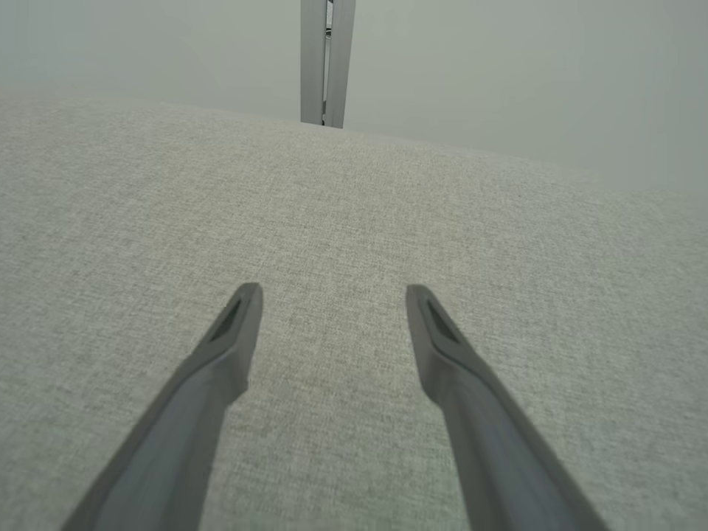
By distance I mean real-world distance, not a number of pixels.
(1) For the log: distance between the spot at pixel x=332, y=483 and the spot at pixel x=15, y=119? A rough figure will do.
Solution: 14 in.
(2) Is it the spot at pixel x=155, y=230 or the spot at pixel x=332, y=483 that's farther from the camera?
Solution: The spot at pixel x=155, y=230.
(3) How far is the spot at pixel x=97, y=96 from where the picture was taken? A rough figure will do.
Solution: 13 in.
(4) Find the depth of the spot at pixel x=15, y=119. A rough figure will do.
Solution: 10 in.
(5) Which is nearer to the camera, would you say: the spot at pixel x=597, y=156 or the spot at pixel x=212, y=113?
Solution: The spot at pixel x=212, y=113.
